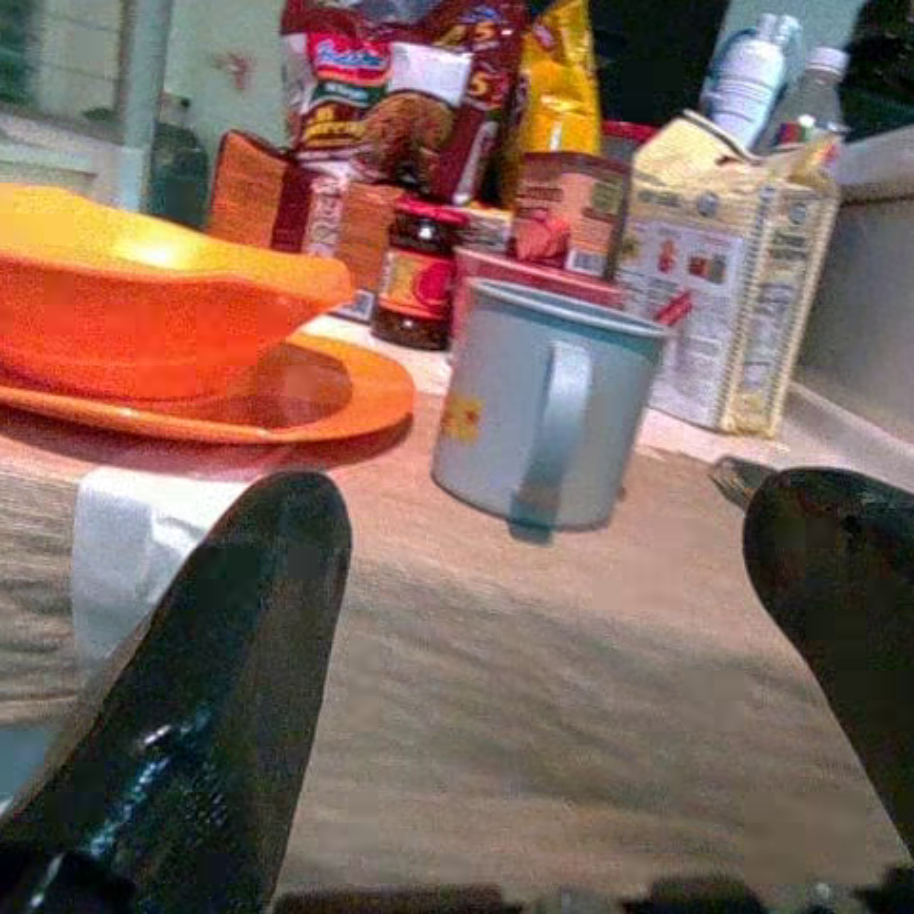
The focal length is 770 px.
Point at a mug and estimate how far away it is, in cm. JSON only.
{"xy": [539, 400], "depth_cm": 26.8}
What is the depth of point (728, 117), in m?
0.726
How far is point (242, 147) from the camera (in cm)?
61.3
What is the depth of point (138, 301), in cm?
24.1
